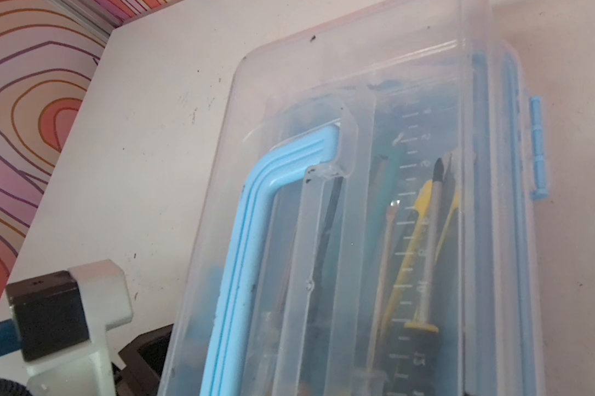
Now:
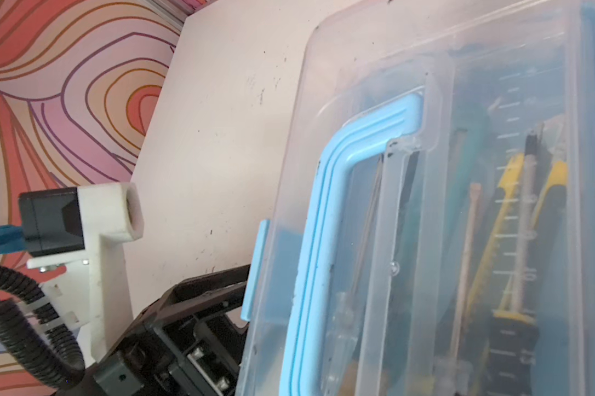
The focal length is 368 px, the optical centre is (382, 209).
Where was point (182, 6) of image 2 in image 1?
[109, 17]
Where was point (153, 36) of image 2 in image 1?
[73, 46]
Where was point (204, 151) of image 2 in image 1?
[129, 170]
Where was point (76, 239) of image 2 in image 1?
moved
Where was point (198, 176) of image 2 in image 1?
[120, 196]
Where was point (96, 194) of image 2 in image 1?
moved
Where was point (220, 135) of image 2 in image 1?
[147, 154]
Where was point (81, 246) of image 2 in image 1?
moved
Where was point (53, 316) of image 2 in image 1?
moved
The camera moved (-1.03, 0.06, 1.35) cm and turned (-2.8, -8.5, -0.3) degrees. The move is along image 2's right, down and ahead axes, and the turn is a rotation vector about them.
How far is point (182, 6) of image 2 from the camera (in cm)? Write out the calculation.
Match in image 1: (109, 17)
Lens distortion: small, but non-square pixels can throw off triangulation
Depth by eye ≈ 70.6 cm
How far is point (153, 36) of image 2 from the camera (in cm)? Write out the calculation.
Match in image 1: (73, 46)
Lens distortion: small, but non-square pixels can throw off triangulation
Depth by eye ≈ 69.2 cm
